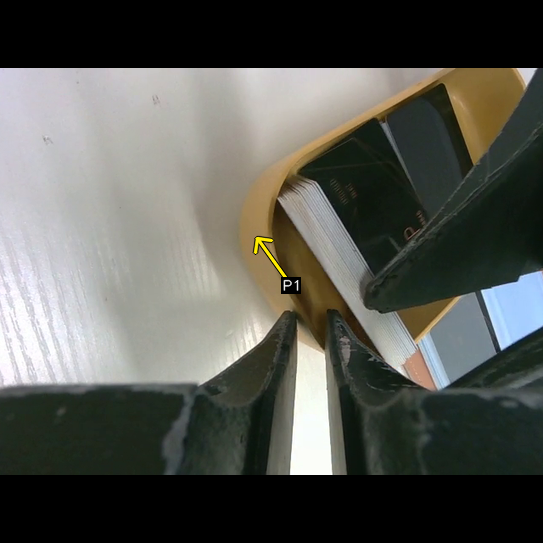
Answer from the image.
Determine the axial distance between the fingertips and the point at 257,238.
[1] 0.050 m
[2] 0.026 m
[2] 0.026 m
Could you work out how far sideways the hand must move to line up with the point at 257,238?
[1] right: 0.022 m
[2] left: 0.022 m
[2] left: 0.022 m
